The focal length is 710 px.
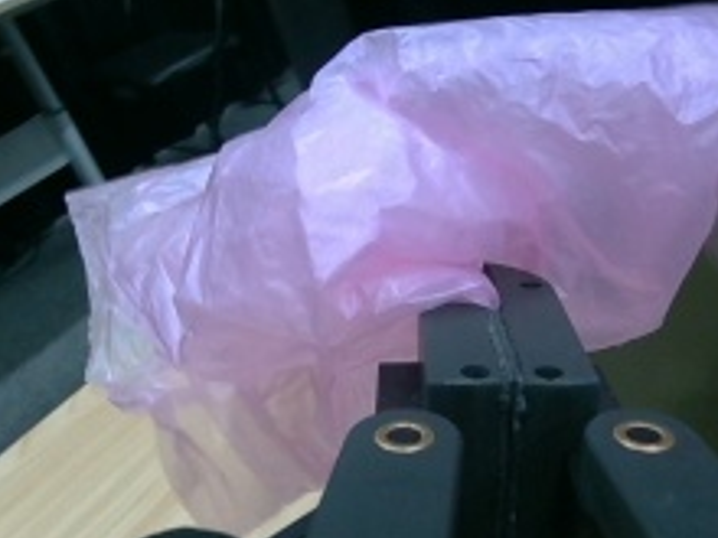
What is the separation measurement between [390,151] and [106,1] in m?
2.325

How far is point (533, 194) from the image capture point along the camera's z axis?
12.3cm

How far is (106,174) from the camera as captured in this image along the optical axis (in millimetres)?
2249

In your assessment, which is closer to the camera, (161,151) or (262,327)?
(262,327)

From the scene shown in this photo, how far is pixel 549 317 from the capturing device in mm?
97

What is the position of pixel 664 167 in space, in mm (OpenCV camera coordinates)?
(54, -18, 121)

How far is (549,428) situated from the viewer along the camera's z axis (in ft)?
0.268

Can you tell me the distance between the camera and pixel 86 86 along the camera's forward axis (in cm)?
216.6

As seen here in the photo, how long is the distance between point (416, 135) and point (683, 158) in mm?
47

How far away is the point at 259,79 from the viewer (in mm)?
2298

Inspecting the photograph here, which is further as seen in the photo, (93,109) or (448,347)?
(93,109)

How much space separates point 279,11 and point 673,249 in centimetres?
154.6

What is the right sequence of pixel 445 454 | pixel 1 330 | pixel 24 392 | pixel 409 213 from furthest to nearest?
pixel 1 330
pixel 24 392
pixel 409 213
pixel 445 454

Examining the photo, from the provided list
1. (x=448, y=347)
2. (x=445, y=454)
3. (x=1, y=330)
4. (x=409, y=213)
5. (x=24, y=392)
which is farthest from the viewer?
(x=1, y=330)

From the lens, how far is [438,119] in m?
0.120

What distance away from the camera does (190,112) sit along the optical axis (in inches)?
93.50

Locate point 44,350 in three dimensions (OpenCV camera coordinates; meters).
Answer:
(-0.765, 0.203, 1.787)

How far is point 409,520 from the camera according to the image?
6.1 centimetres

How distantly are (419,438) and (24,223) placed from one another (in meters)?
2.337

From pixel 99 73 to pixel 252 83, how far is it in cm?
45.9

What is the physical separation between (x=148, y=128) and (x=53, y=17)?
386mm

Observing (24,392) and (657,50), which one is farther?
(24,392)

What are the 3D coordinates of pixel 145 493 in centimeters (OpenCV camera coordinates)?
(-12.5, 13.3, 41.9)
